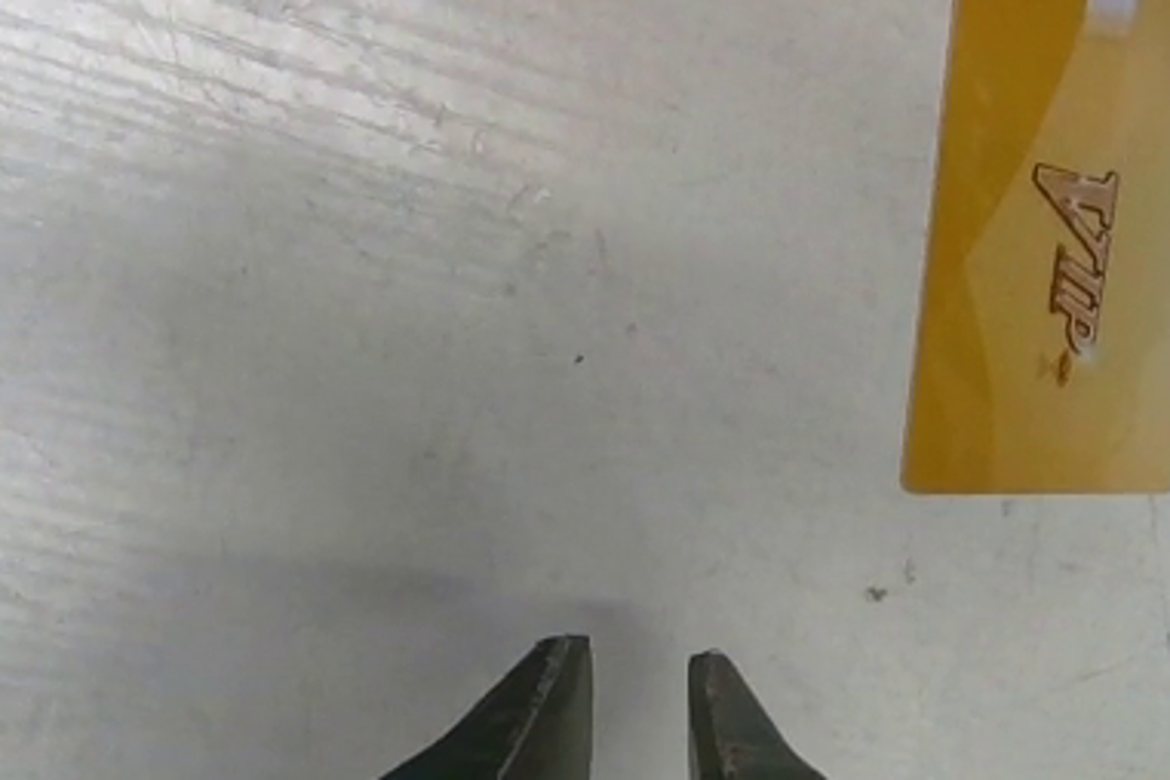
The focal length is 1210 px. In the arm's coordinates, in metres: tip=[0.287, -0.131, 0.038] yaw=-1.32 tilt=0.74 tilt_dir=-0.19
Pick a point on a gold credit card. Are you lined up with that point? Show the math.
Gold credit card: at (1088, 105)
Going straight down, the gripper lands at: (577, 617)
Offset right in the image ≈ 0.079 m
Offset up in the image ≈ 0.073 m
Image right, in the arm's axes = (cos(yaw), sin(yaw)) = (cos(-1.32), sin(-1.32)) = (0.248, -0.969)
Image up, in the arm's axes = (-sin(yaw), cos(yaw)) = (0.969, 0.248)
Move = offset right × image right + offset up × image up = 0.079 × (0.248, -0.969) + 0.073 × (0.969, 0.248) = (0.090, -0.058) m
Target = tip + move = (0.287, -0.131) + (0.090, -0.058) = (0.377, -0.189) m
Distance to move = √(0.090² + (-0.058)²) = 0.107 m
Lined up (within 0.02 m)? 0.107 ≥ 0.02, so no
